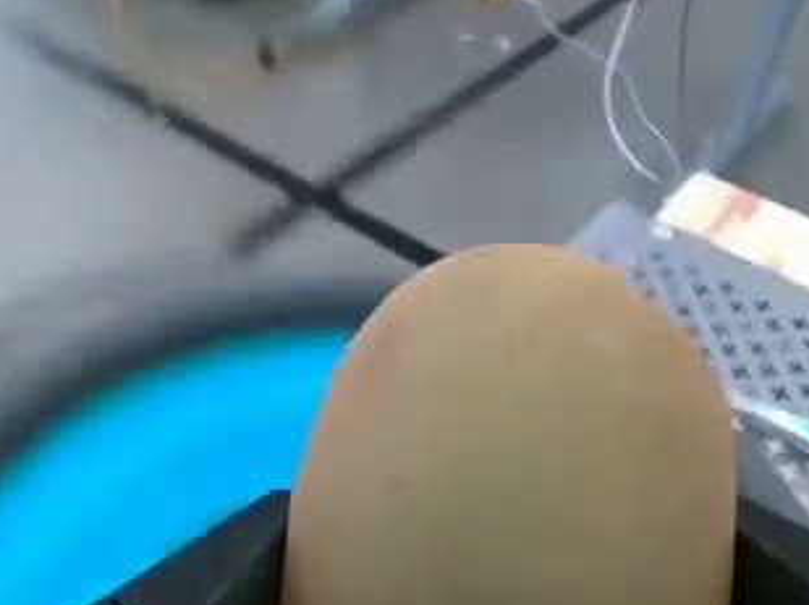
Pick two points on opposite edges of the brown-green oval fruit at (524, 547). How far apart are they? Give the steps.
Real size: about 4.7 cm
Edge pixels: (286, 547), (734, 547)
Apparent size = 734 - 286 = 448 px
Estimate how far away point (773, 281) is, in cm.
34.9
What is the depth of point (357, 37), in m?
2.474
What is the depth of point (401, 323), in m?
0.094
